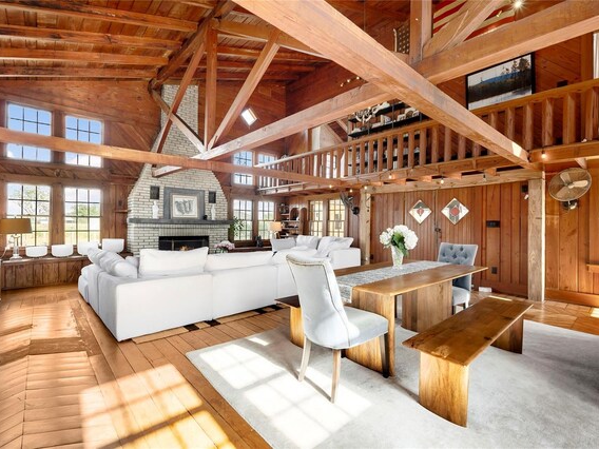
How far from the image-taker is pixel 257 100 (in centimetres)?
1000

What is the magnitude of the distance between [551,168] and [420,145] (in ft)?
7.13

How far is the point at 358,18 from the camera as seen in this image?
23.8 ft

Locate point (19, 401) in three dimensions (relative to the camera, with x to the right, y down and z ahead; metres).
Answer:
(-2.01, 1.27, 2.23)

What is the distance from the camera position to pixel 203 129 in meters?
8.88

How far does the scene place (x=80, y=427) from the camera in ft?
6.37

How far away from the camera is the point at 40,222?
22.3ft

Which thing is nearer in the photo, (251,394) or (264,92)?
(251,394)

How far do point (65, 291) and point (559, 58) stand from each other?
391 inches

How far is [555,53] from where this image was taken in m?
5.13

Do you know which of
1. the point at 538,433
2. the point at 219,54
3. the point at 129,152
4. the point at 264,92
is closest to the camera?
the point at 538,433

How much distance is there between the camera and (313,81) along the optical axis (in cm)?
964

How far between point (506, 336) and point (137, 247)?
25.0 ft

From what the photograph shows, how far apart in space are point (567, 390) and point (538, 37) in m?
2.56

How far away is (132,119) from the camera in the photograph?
7.78m

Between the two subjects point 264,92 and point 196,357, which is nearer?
point 196,357

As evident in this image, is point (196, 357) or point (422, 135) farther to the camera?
point (422, 135)

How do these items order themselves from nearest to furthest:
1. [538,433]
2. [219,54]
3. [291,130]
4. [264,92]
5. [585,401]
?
[538,433] → [585,401] → [291,130] → [219,54] → [264,92]

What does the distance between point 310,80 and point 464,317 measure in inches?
363

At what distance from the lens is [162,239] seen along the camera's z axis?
25.7 feet

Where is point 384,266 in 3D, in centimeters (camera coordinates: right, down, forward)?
(112, 55, 381)

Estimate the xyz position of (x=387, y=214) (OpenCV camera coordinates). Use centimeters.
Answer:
(224, -25, 733)

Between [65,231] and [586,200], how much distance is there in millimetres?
10320
